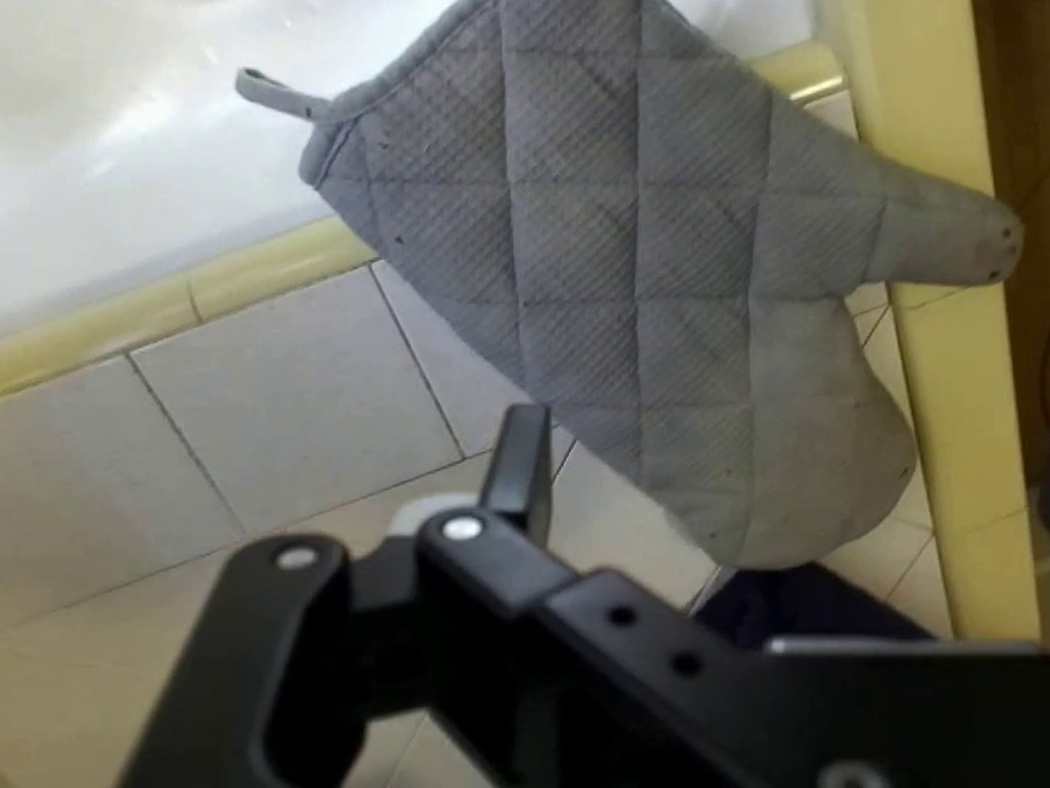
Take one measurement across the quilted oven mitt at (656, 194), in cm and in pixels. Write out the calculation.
Actual size ≈ 15.6 cm
Edges: (493, 367), (764, 80)
Size in the image = √((764 - 493)² + (367 - 80)²) = 395 px
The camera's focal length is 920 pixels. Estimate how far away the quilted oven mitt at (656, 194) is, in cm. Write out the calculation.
Distance from the camera = focal length · actual size / size in the image = 920 · 15.6 / 395 = 36.3 cm
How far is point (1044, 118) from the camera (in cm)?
134.7
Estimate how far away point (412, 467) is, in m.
0.431
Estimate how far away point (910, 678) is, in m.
0.092
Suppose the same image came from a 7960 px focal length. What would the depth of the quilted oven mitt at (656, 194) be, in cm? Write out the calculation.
Distance from the camera = focal length · actual size / size in the image = 7960 · 15.6 / 395 = 314.4 cm
